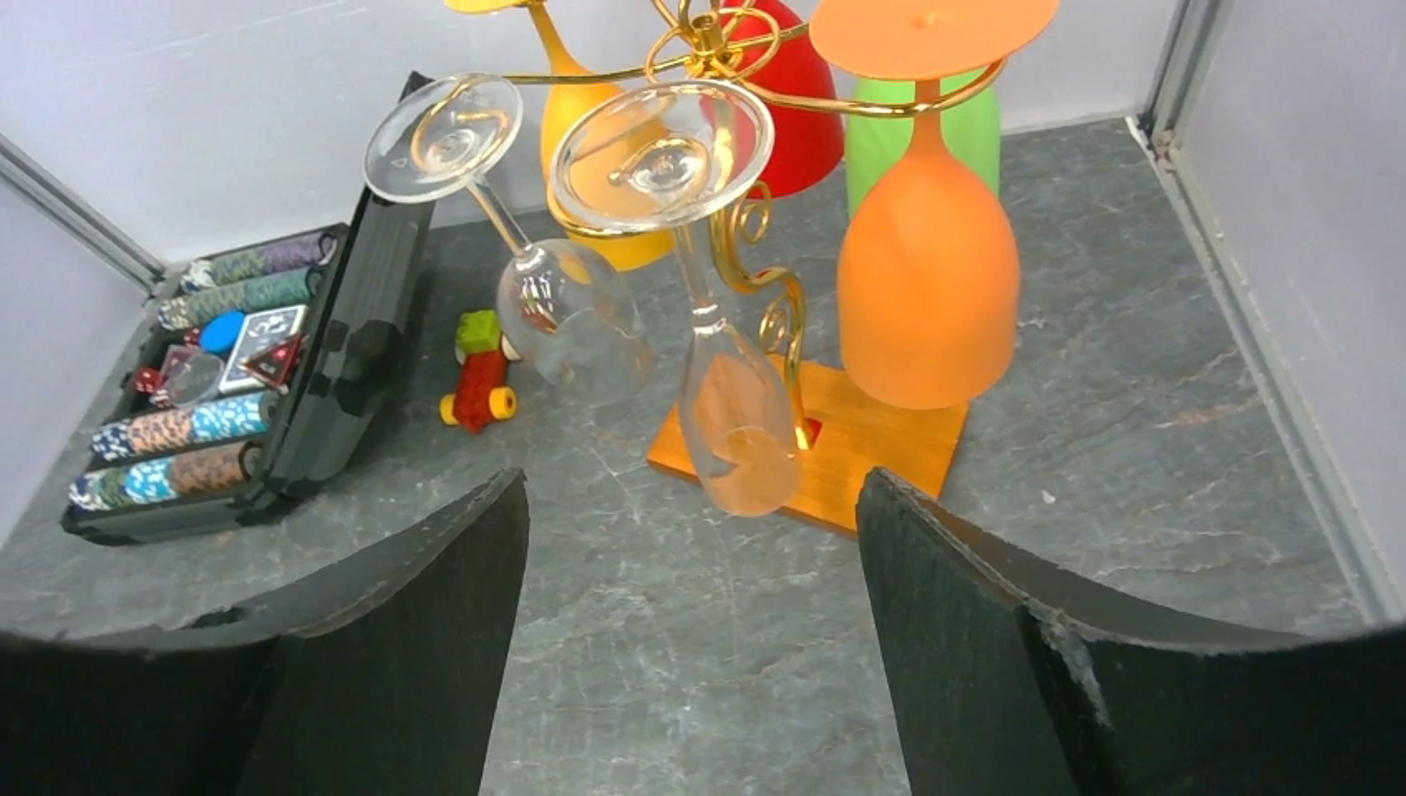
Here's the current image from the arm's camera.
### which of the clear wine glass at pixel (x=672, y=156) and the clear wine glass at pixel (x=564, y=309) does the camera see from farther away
clear wine glass at pixel (x=564, y=309)

